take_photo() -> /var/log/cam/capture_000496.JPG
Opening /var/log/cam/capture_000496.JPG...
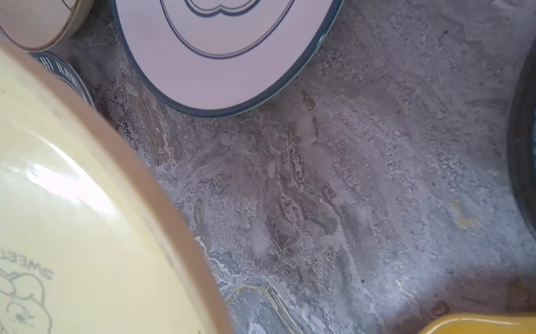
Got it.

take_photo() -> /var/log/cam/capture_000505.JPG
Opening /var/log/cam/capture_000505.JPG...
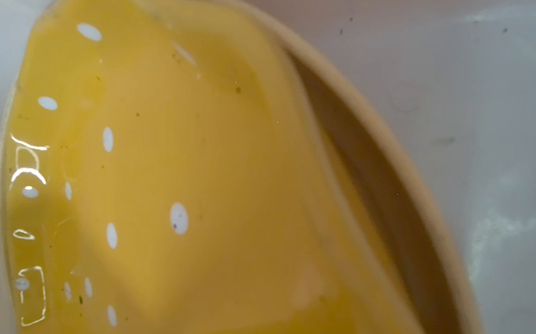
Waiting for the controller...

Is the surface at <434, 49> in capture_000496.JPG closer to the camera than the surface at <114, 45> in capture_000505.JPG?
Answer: no
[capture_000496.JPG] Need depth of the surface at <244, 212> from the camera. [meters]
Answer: 0.237
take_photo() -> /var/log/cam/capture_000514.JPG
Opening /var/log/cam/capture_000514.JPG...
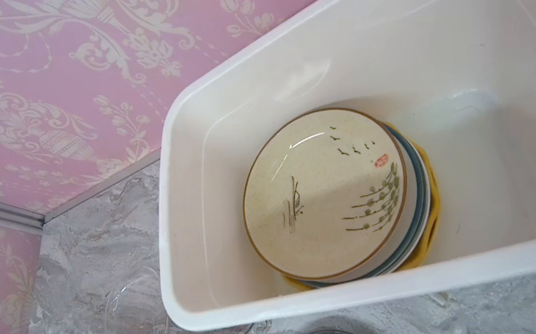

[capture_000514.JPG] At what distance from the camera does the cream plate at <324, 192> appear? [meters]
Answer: 0.386
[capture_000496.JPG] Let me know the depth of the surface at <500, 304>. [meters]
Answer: 0.171
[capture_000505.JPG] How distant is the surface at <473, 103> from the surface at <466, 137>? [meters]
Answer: 0.010
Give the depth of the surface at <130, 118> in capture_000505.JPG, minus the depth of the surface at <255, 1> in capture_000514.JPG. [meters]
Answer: -0.343
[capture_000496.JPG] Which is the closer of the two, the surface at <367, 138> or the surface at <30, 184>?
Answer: surface at <30, 184>
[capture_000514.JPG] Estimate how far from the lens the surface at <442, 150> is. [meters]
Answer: 0.390
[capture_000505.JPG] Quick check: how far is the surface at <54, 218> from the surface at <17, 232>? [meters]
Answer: 0.022
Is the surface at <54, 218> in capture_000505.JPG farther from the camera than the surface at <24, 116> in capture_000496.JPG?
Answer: yes
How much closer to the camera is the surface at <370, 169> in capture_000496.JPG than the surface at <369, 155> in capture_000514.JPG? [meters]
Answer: 0.178
